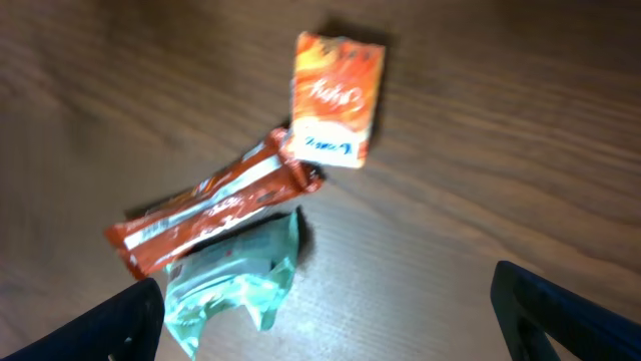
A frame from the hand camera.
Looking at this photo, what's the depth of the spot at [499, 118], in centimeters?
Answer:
20.3 cm
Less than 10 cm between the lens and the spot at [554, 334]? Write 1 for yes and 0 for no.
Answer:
1
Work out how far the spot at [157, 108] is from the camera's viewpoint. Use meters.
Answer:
0.256 m
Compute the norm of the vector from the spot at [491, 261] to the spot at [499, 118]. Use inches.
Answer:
3.7 in
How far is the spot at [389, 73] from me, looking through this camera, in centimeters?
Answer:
21.4 cm
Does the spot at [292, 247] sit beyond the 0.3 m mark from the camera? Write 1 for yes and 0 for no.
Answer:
0
